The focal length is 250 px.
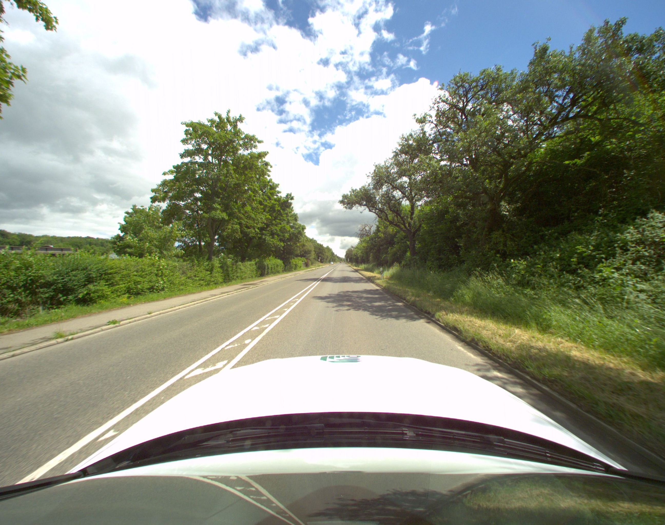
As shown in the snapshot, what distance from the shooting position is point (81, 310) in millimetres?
8677

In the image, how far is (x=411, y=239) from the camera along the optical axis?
72.8ft

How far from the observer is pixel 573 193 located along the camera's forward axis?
1142 cm

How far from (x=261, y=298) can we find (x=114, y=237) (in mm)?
38890

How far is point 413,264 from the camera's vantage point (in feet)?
65.2

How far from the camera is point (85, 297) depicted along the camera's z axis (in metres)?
9.91

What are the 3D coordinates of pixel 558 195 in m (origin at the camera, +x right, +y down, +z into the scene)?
(9.79, -2.88, 11.02)

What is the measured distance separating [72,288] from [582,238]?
57.1 ft

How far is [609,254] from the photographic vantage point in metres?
6.77

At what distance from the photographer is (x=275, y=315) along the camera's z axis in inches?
288

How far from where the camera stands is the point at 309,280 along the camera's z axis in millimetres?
22533

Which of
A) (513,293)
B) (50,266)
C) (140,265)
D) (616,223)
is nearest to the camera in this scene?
(513,293)

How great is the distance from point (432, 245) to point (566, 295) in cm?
993

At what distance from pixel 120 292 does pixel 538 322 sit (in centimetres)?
1553

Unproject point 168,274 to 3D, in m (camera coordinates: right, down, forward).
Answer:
(-9.93, 0.80, 14.64)

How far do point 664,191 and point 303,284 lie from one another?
16968 mm

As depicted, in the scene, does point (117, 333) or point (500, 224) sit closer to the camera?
point (117, 333)

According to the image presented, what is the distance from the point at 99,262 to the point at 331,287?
10.9 meters

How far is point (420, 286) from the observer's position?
13337mm

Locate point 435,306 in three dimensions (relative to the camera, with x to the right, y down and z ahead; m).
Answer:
(2.75, 1.26, 6.99)

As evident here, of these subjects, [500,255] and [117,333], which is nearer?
[117,333]

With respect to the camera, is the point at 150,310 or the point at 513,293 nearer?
the point at 513,293

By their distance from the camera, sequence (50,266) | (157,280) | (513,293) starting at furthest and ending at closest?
1. (157,280)
2. (50,266)
3. (513,293)
